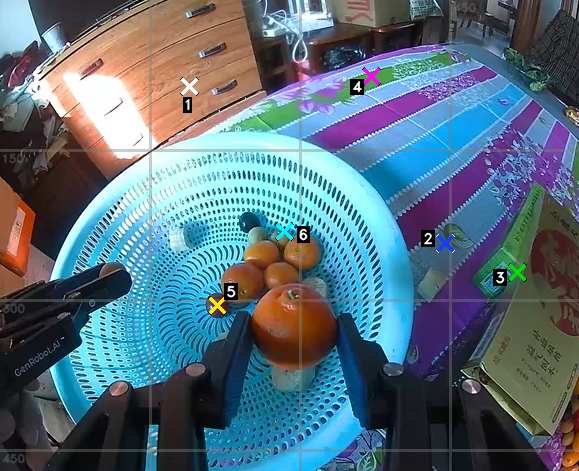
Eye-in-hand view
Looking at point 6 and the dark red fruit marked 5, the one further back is point 6.
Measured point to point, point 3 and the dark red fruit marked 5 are 30.5 cm apart.
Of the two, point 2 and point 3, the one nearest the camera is point 3.
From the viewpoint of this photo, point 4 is 52.0 cm away.
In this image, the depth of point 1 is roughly 85.7 cm.
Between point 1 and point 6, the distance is 85.9 cm.
